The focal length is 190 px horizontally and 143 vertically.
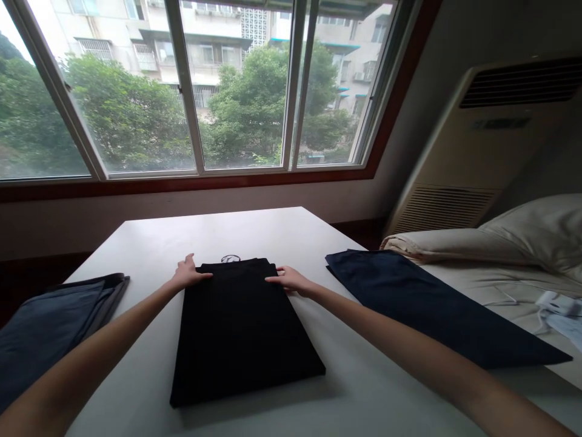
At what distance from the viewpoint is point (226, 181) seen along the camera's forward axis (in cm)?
163.3

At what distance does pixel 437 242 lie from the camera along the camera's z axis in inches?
52.60

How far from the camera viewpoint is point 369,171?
6.820 feet

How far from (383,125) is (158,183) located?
1.95 meters

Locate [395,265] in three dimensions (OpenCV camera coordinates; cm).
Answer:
(27.2, 16.7, 59.6)

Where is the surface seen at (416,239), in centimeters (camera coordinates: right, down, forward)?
(72.8, 17.0, 135.6)

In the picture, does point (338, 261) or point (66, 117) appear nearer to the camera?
point (338, 261)

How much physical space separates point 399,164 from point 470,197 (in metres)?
0.64

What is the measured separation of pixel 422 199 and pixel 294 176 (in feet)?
3.54

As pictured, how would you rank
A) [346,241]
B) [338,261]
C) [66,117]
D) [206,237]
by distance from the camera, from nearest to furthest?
[338,261] → [206,237] → [346,241] → [66,117]

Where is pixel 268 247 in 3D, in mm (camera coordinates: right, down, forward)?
(-81, 131, 639)

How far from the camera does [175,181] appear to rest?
1.35m

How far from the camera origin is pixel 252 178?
1.71 metres

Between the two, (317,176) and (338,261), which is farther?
(317,176)

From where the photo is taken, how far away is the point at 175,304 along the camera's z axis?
1.197 feet

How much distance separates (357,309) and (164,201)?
164.2 cm

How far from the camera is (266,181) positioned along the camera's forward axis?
1.84 m

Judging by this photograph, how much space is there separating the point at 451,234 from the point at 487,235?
0.18 metres

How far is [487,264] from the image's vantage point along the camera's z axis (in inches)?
51.89

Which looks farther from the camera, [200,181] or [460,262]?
[200,181]

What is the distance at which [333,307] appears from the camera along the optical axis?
35.1 centimetres

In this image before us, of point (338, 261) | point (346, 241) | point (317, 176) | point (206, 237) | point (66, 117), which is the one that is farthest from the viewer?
point (317, 176)

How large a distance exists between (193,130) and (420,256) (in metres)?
1.72
